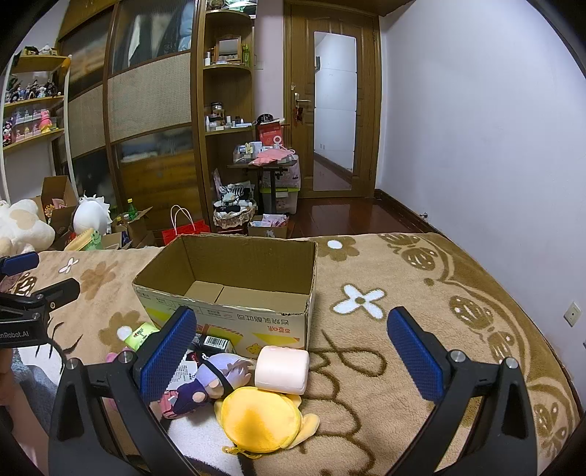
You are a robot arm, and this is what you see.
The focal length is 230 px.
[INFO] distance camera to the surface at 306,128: 1.78 m
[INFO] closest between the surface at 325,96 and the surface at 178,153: the surface at 178,153
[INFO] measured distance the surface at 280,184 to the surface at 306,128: 0.63 m
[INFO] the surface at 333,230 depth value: 1.60 m
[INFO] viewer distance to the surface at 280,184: 1.59 m
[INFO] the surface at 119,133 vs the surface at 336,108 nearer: the surface at 119,133
